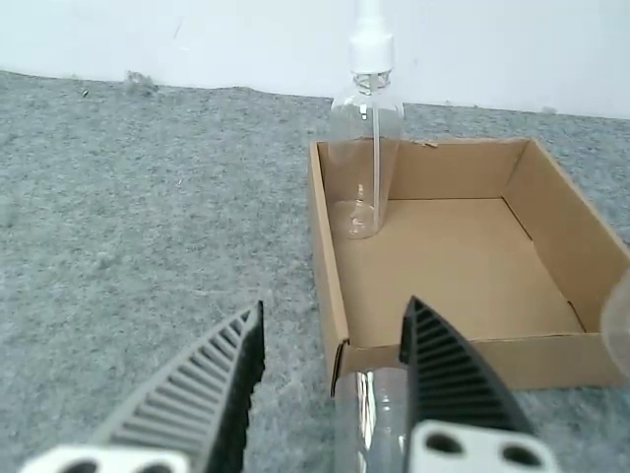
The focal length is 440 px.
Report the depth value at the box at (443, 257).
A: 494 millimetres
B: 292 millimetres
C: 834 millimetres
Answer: B
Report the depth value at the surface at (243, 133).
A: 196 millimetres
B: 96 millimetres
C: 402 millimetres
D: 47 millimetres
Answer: C
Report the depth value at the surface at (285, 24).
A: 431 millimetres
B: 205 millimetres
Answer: A
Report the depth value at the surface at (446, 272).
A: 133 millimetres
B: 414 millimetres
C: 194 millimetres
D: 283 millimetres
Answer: D
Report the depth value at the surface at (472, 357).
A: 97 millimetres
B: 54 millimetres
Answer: A
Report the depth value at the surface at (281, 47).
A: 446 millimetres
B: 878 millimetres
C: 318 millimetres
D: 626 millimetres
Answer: A
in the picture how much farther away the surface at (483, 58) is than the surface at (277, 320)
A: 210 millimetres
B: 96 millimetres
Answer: A
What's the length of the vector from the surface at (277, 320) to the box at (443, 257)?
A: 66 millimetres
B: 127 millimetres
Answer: B
